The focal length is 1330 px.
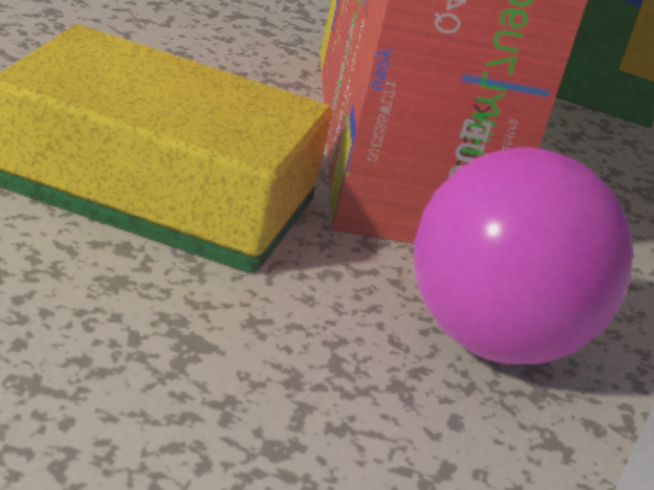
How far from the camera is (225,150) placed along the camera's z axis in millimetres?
423

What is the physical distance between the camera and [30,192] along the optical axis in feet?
1.46

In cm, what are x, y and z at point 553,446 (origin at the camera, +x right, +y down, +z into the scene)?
(6.6, 5.9, 38.8)

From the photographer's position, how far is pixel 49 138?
0.43 m

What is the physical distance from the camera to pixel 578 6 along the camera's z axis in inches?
17.04

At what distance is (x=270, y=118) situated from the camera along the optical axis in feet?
1.48

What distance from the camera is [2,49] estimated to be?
0.55 m

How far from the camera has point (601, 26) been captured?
60.7cm

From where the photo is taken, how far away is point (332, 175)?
497mm

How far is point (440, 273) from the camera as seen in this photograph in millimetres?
393
